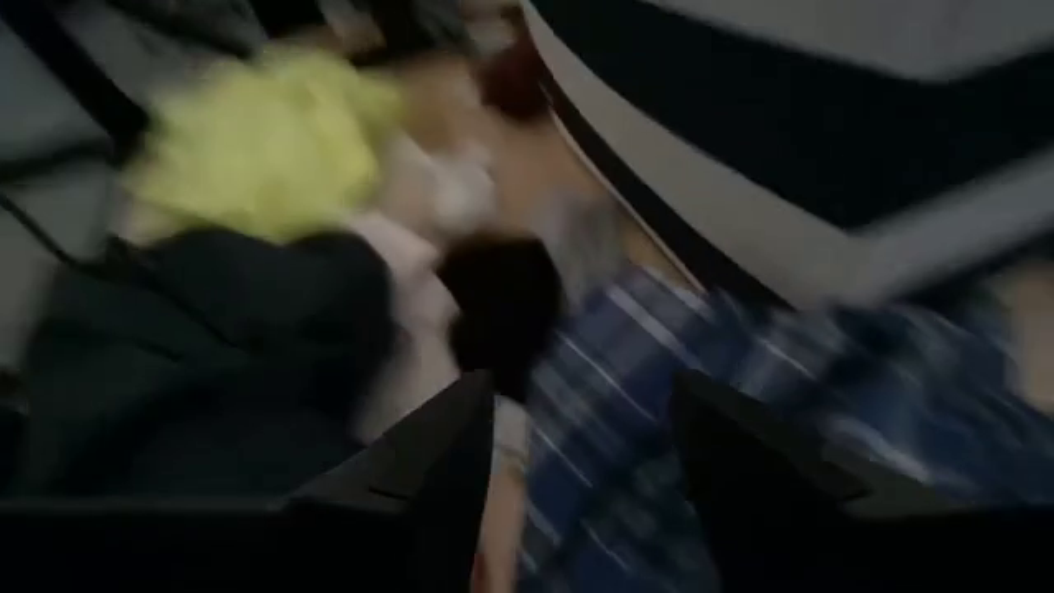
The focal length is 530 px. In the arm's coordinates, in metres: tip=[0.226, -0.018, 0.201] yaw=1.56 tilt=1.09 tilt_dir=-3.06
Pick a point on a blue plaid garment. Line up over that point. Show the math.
Blue plaid garment: at (883, 378)
Where the gripper would land: (611, 556)
Error right in the picture: about 0.101 m
Error up in the picture: about 0.044 m
Picture right, in the arm's axes = (cos(yaw), sin(yaw)) = (cos(1.56), sin(1.56)) = (0.011, 1.000)
Picture up, in the arm's axes = (-sin(yaw), cos(yaw)) = (-1.000, 0.011)
Move = error right * picture right + error up * picture up = 0.101 * (0.011, 1.000) + 0.044 * (-1.000, 0.011) = (-0.043, 0.101) m
New position = tip + move = (0.226, -0.018) + (-0.043, 0.101) = (0.183, 0.083) m
Length of the move = sqrt((-0.043)^2 + 0.101^2) = 0.110 m
Lined up already (within 0.02 m)? 0.110 >= 0.02, so no
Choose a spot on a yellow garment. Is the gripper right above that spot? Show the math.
Yellow garment: at (257, 165)
Where the gripper would land: (611, 556)
Error right in the picture: about -0.259 m
Error up in the picture: about 0.310 m
Picture right, in the arm's axes = (cos(yaw), sin(yaw)) = (cos(1.56), sin(1.56)) = (0.011, 1.000)
Picture up, in the arm's axes = (-sin(yaw), cos(yaw)) = (-1.000, 0.011)
Move = error right * picture right + error up * picture up = -0.259 * (0.011, 1.000) + 0.310 * (-1.000, 0.011) = (-0.313, -0.256) m
New position = tip + move = (0.226, -0.018) + (-0.313, -0.256) = (-0.087, -0.274) m
Length of the move = sqrt((-0.313)^2 + (-0.256)^2) = 0.404 m
Lined up (within 0.02 m)? 0.404 >= 0.02, so no
